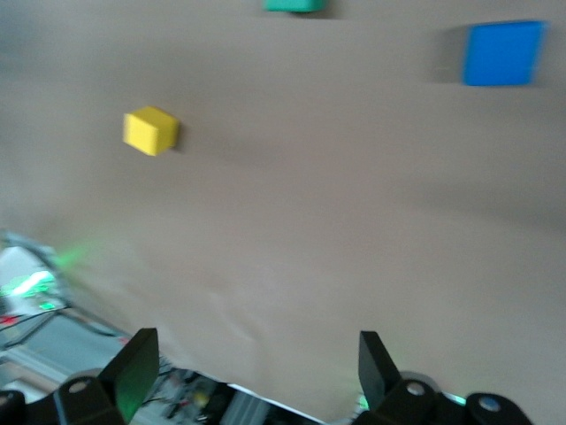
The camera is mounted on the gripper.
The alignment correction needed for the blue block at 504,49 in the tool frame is 20.2 centimetres to the right and 18.6 centimetres up.
